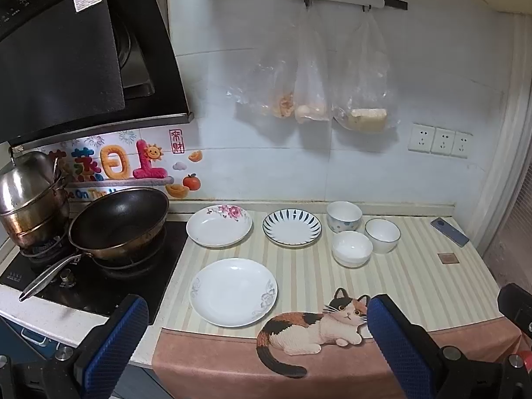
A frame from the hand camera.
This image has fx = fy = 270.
If air were blown at the blue phone from the outside inward toward the photo's middle, which way would the blue phone be pushed, left or right?
Left

Assuming grippers parked at each side edge of the image and the closer one picks things up, will the left gripper pick up the blue phone?
No

Hit the plain white bowl near (384, 233) sideways toward the farthest side edge of the frame. Which way is that, right or left?
Left

